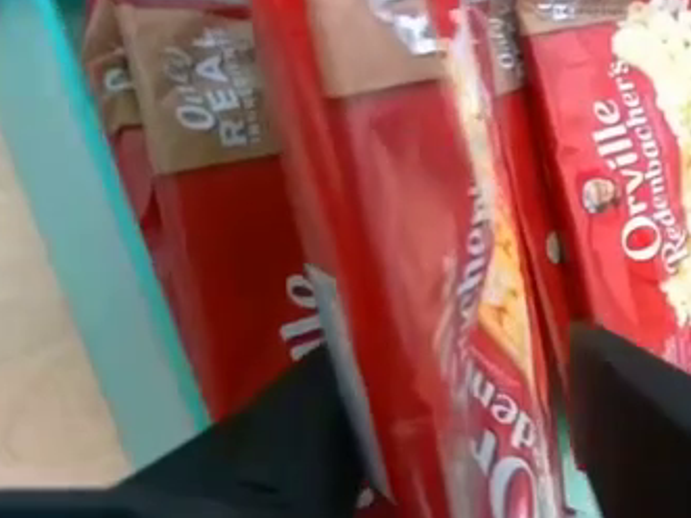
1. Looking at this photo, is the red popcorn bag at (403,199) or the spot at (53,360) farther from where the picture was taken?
The spot at (53,360).
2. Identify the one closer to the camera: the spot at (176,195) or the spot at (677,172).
The spot at (176,195).
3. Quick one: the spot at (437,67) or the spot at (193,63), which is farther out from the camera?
The spot at (193,63).
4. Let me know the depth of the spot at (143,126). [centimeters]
Around 11.4 centimetres.
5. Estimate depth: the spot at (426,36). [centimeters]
Around 8.1 centimetres.
